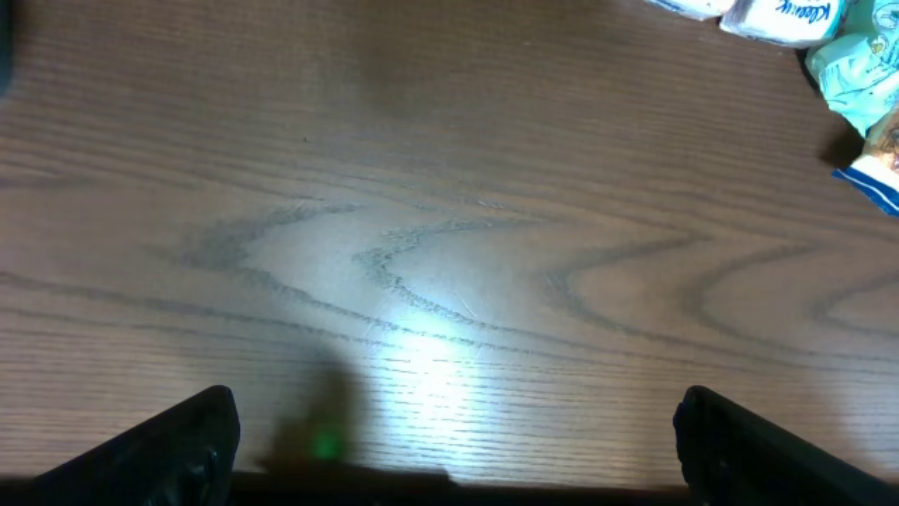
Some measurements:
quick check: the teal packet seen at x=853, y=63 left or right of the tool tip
right

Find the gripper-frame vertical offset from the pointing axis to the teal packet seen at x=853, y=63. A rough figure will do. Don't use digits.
up by fifty-seven millimetres

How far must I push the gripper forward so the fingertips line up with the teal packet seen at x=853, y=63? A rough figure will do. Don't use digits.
one hundred ninety-seven millimetres

